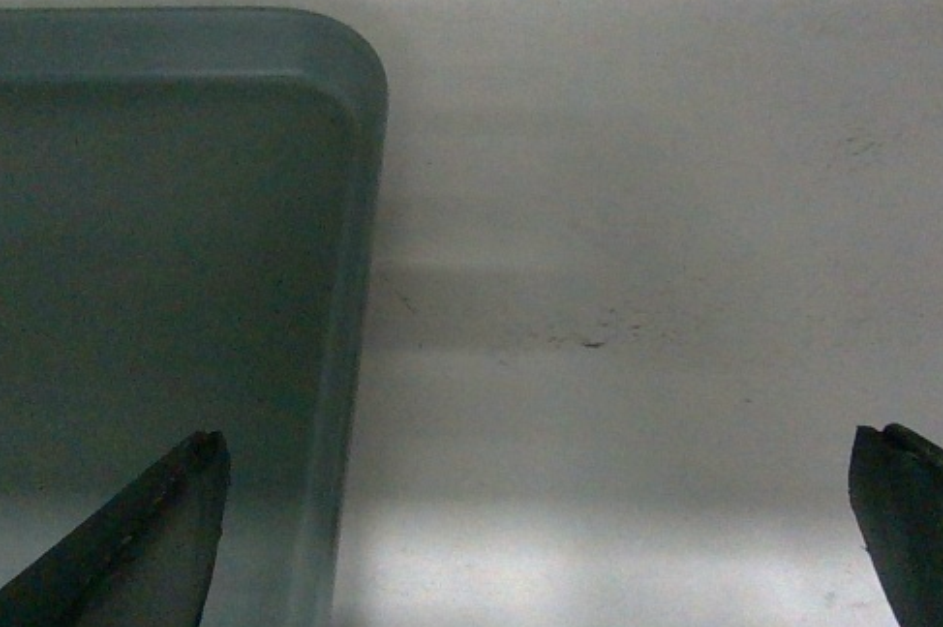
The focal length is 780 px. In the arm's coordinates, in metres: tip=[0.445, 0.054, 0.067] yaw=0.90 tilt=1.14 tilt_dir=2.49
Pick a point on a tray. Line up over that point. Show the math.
Tray: at (84, 248)
Spot straight below the gripper: (527, 551)
Error right in the image ≈ -0.099 m
Error up in the image ≈ 0.066 m
Image right, in the arm's axes = (cos(yaw), sin(yaw)) = (cos(0.90), sin(0.90)) = (0.622, 0.783)
Image up, in the arm's axes = (-sin(yaw), cos(yaw)) = (-0.783, 0.622)
Move = error right × image right + error up × image up = -0.099 × (0.622, 0.783) + 0.066 × (-0.783, 0.622) = (-0.113, -0.036) m
Target = tip + move = (0.445, 0.054) + (-0.113, -0.036) = (0.332, 0.018) m
Length of the move = √((-0.113)² + (-0.036)²) = 0.119 m
Lined up before moving (within 0.02 m)? 0.119 ≥ 0.02, so no
